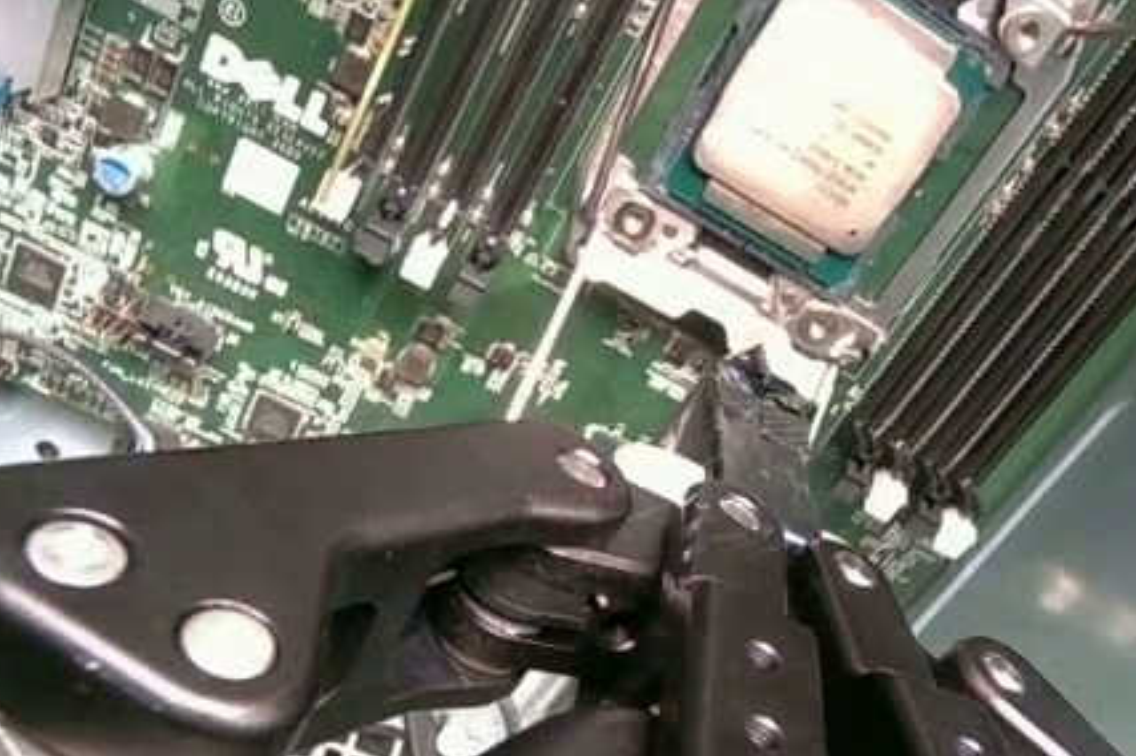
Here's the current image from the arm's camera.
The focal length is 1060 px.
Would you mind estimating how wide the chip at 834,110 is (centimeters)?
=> 4.2 centimeters, roughly.
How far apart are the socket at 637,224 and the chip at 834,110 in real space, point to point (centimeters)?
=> 4.5 centimeters
